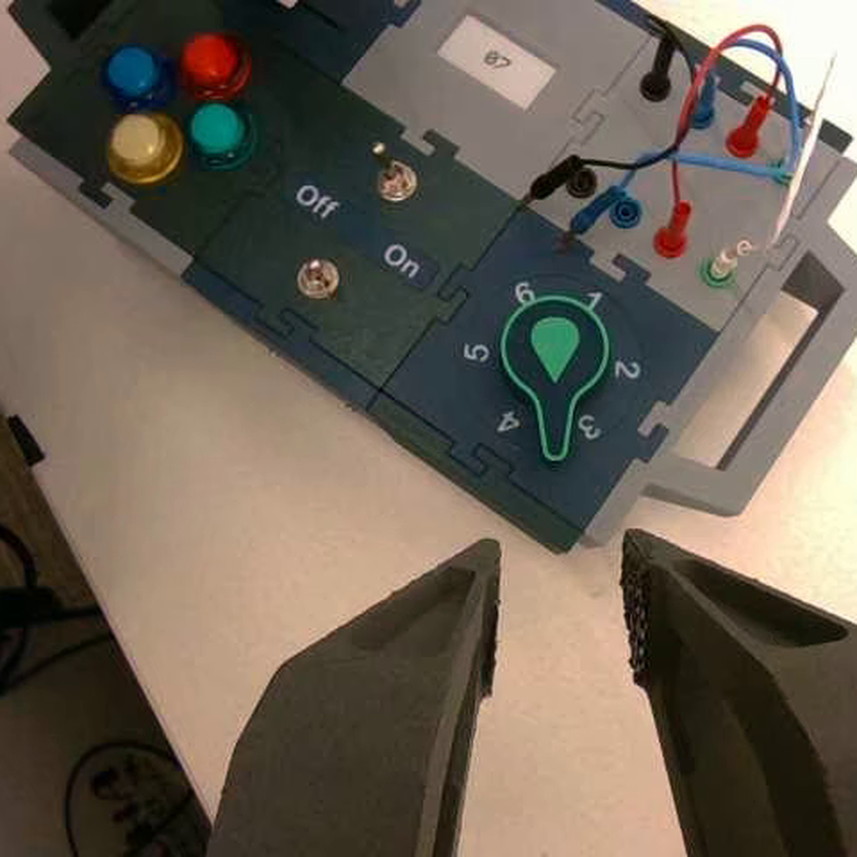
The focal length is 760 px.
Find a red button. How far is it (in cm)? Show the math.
Location: (215, 58)
Edge pixels: (183, 66), (249, 66)
Span in the image = 249 - 183 = 66 px
Real span: about 2.7 cm
Distance from the camera = focal length * real span / span in the image = 760 * 2.7 / 66 = 31.1 cm
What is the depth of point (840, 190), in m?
0.32
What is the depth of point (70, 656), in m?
0.67
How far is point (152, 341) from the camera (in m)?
0.40
